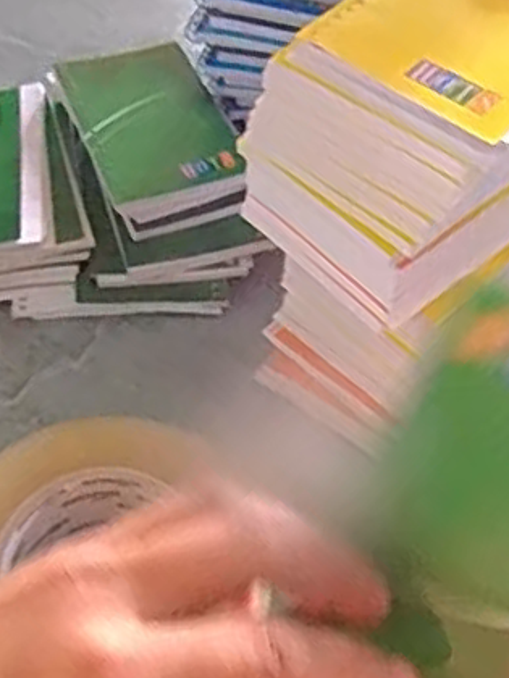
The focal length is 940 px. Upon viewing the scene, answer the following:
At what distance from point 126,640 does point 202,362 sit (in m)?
0.28

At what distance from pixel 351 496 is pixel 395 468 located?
0.53 inches

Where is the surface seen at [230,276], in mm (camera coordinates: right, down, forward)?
(-13, -34, 507)

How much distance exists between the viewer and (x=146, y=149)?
0.51 m

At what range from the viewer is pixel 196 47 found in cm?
55.5

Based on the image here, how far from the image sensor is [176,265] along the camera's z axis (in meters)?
0.50

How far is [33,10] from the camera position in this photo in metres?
0.69

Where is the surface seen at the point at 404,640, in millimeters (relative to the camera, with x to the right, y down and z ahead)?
(38, 77, 246)

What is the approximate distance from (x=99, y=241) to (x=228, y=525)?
310 millimetres

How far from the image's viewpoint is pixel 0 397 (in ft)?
1.53

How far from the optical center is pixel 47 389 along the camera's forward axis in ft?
1.55

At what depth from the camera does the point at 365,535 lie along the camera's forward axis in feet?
0.82

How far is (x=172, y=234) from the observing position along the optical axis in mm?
509

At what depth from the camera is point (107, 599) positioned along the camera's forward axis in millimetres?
206

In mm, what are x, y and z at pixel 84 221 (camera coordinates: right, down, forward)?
(-92, -64, 507)
